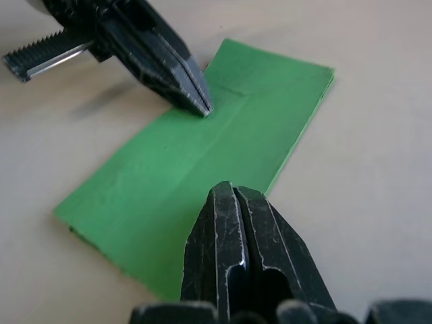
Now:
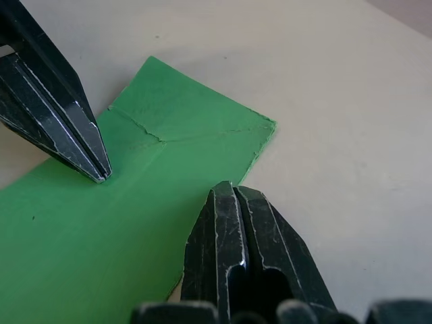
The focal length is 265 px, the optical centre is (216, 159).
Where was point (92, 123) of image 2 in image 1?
[199, 73]
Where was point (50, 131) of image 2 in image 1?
[175, 77]
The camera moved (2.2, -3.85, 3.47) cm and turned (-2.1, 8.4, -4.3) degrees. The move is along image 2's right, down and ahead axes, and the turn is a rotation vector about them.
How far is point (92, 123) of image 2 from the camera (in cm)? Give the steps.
Match in image 1: (199, 73)
Lens distortion: small
Corrected for the turn = (199, 73) rotated by (2.1, -8.4, 4.3) degrees = (166, 58)
Shift in x = 166 - 92 = 74 px
Pixels from centre = 166 - 216 = -50 px
Depth = (focal length · move right - pixels from centre · move ahead) / shift = (265 · 2.2 - (-50) · 3.47) / 74 = (583 - (-173.5)) / 74 = 756.5 / 74 = 10.2 cm
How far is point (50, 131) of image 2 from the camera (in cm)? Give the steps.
Match in image 1: (175, 77)
Lens distortion: small
Corrected for the turn = (175, 77) rotated by (2.1, -8.4, 4.3) degrees = (140, 59)
Shift in x = 140 - 50 = 90 px
Pixels from centre = 140 - 216 = -76 px
Depth = (focal length · move right - pixels from centre · move ahead) / shift = (265 · 2.2 - (-76) · 3.47) / 90 = (583 - (-263.72)) / 90 = 846.72 / 90 = 9.4 cm
